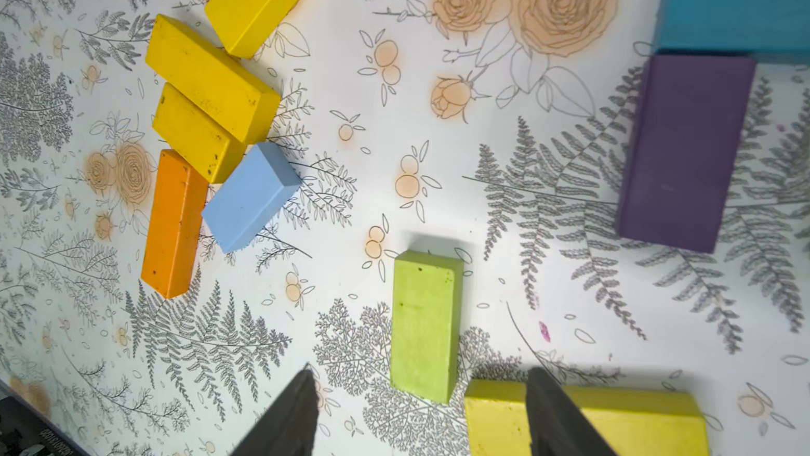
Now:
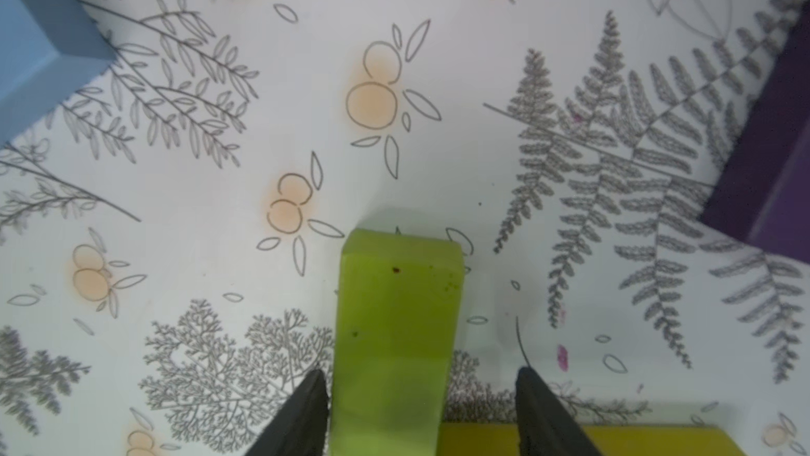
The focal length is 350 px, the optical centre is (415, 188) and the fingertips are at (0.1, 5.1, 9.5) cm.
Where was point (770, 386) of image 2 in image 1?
[726, 356]
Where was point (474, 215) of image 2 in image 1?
[468, 238]
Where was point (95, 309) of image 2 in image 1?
[294, 306]
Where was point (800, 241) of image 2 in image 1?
[660, 231]
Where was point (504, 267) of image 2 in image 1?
[492, 269]
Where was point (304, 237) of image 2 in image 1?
[383, 259]
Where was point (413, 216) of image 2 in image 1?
[436, 242]
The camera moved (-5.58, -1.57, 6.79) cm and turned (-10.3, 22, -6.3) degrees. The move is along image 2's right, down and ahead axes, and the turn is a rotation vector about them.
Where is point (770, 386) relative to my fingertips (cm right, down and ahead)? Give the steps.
Match in image 1: (726, 356)
Lens distortion: small
Without the rotation = (726, 356) rotated by (10.3, -22, 6.3) degrees = (518, 278)
Disparity in x = 518 − 770 = -252 px
Pixels from centre = 518 − 415 = 103 px
Depth = (focal length × move right − pixels from centre × move ahead) ÷ disparity = (350 × (-5.58) − 103 × 6.79) ÷ (-252) = (-1953 − 699.37) ÷ (-252) = -2652.37 ÷ (-252) = 10.5 cm
Right of the camera ≈ 10.7 cm
Down from the camera ≈ 5.5 cm
From the fingertips = (right, down, depth) − fingertips = (10.7, 5.5, 10.5) − (0.1, 5.1, 9.5) = (10.6, 0.4, 1.0) cm
Is that point where the fingertips would close? no
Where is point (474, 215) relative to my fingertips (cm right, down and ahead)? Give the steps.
Match in image 1: (468, 238)
Lens distortion: small
Without the rotation = (468, 238) rotated by (10.3, -22, 6.3) degrees = (329, 172)
Disparity in x = 329 − 474 = -145 px
Pixels from centre = 329 − 415 = -86 px
Depth = (focal length × move right − pixels from centre × move ahead) ÷ disparity = (350 × (-5.58) − (-86) × 6.79) ÷ (-145) = (-1953 − (-583.94)) ÷ (-145) = -1369.06 ÷ (-145) = 9.4 cm
Right of the camera = (x − centre x) × depth ÷ focal length = (474 − 415) × 9.4 ÷ 350 = 1.6 cm
Down from the camera = (y − centre y) × depth ÷ focal length = (215 − 188) × 9.4 ÷ 350 = 0.7 cm
From the fingertips = (right, down, depth) − fingertips = (1.6, 0.7, 9.4) − (0.1, 5.1, 9.5) = (1.5, -4.4, -0.1) cm
Is that point where the fingertips would close? no
